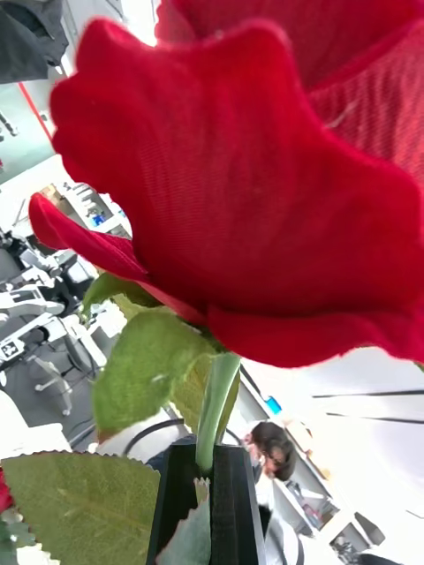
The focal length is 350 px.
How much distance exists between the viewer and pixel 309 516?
4.740 meters

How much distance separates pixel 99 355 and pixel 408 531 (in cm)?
463.0

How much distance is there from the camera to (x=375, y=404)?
4099mm

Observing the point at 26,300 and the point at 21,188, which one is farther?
the point at 21,188

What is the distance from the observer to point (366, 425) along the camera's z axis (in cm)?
442.4

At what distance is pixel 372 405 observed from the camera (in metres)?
4.173

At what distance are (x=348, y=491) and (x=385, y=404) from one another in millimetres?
1918

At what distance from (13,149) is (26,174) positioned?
15.23 inches

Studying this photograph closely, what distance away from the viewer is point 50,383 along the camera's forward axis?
3436 mm

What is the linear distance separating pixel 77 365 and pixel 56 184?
10.630 ft

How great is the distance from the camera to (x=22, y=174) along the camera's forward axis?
540.1cm

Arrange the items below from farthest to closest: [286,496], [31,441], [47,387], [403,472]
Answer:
[286,496]
[403,472]
[47,387]
[31,441]

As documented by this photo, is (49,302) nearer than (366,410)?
Yes

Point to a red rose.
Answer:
(255, 177)

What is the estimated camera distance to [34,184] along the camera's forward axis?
538.6cm

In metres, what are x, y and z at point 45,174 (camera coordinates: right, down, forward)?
(-2.599, -1.717, 5.439)

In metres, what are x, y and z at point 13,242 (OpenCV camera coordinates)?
(-1.067, -0.220, 1.870)

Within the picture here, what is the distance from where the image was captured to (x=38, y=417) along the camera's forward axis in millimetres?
3069
